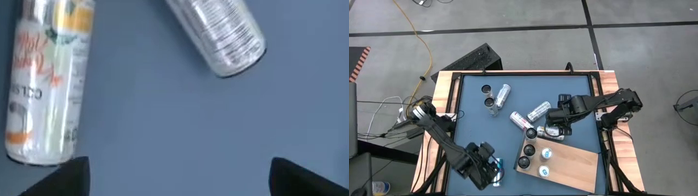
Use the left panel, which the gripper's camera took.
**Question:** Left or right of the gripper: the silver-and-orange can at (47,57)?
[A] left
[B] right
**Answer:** [A]

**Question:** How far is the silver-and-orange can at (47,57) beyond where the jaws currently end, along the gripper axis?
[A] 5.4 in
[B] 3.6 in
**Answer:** [A]

